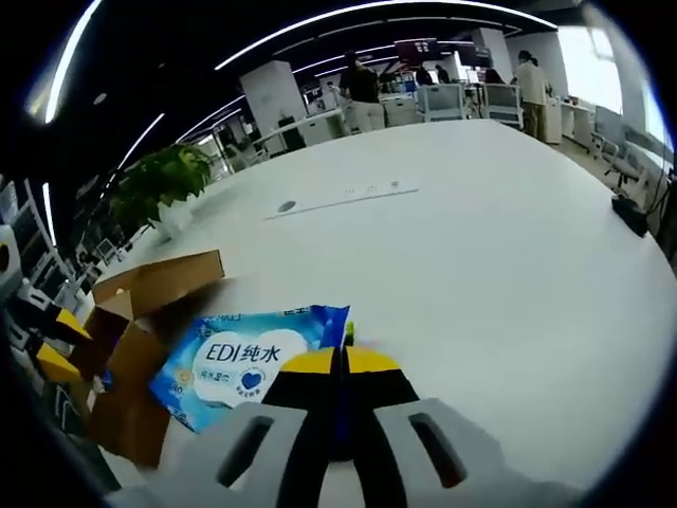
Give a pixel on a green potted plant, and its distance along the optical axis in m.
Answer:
[159, 191], 0.462 m

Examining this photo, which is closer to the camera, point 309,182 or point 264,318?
point 264,318

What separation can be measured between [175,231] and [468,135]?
0.943 meters

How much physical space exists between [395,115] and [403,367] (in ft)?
9.390

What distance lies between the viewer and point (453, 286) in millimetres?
185

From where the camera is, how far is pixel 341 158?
0.590m

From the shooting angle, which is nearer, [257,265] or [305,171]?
[257,265]

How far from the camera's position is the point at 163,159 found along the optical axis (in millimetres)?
458

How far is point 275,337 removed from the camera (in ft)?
0.514

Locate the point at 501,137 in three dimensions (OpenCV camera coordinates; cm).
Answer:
(47.3, -33.0, 46.0)

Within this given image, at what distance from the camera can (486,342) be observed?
0.440 feet

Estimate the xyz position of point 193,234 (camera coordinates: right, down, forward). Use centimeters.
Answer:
(-40.8, -4.4, 52.3)

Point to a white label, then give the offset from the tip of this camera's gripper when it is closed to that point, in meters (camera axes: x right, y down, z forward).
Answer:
(250, 358), offset (-0.078, 0.025, 0.014)

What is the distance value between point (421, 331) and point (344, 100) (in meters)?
2.795

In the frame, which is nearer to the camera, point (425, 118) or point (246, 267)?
point (246, 267)

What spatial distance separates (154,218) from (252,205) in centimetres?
29.0

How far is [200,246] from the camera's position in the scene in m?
0.439

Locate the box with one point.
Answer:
(132, 318)

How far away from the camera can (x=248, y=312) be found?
0.771ft

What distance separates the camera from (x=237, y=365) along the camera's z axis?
0.451 ft
